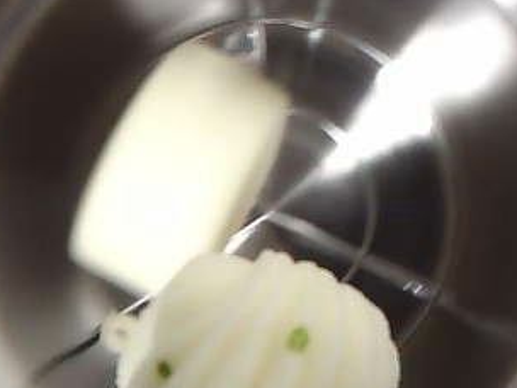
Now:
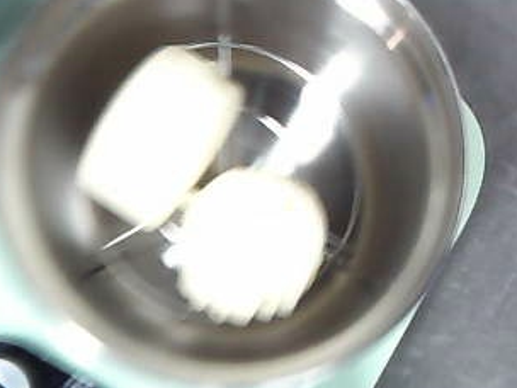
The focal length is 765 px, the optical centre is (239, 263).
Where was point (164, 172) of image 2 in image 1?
[176, 219]
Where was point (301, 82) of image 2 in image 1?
[373, 65]
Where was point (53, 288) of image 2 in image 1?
out of view
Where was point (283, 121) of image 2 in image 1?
[343, 124]
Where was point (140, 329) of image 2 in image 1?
out of view
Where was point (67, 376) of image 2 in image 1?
out of view
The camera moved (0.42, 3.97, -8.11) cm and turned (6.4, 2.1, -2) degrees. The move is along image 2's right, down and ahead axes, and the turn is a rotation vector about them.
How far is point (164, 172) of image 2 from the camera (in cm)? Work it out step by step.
Same point in image 1: (176, 219)
Lens distortion: small
Without the rotation = (176, 219) rotated by (-6.4, -2.1, 2) degrees = (148, 302)
Shift in y = 302 - 172 = 130 px
Pixels from centre = 302 - 263 = 39 px
Depth = (focal length * move down - pixels from centre * move ahead) / shift = (765 * 3.97 - 39 * (-8.11)) / 130 = (3037.05 - (-316.29)) / 130 = 3353.34 / 130 = 25.8 cm
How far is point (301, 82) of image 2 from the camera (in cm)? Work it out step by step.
Same point in image 1: (373, 65)
Lens distortion: small
Without the rotation = (373, 65) rotated by (-6.4, -2.1, 2) degrees = (347, 159)
Shift in y = 159 - 82 = 77 px
Pixels from centre = 159 - 263 = -104 px
Depth = (focal length * move down - pixels from centre * move ahead) / shift = (765 * 3.97 - (-104) * (-8.11)) / 77 = (3037.05 - 843.44) / 77 = 2193.61 / 77 = 28.5 cm
